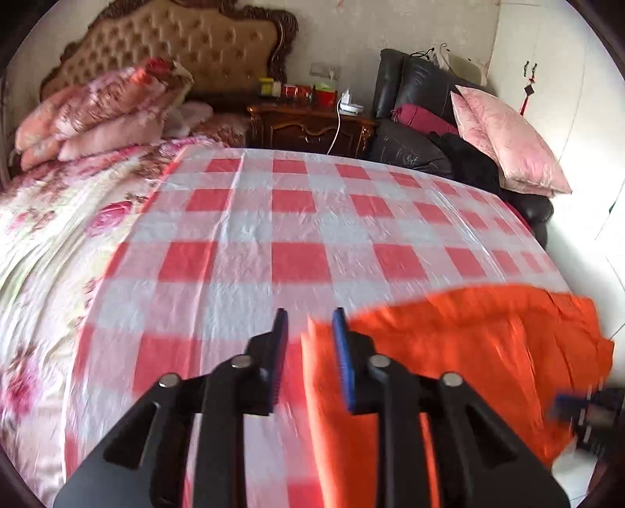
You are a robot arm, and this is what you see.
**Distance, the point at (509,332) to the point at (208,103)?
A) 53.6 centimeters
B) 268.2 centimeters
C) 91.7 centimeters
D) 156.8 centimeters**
D

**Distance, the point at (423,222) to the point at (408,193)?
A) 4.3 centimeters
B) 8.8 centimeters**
B

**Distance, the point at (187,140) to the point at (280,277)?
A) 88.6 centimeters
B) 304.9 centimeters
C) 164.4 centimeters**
A

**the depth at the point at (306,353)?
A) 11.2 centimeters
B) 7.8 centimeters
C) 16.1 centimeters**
C

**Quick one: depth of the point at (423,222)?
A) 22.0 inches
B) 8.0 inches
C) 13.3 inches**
C

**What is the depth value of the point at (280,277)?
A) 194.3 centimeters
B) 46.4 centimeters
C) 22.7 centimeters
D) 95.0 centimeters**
C

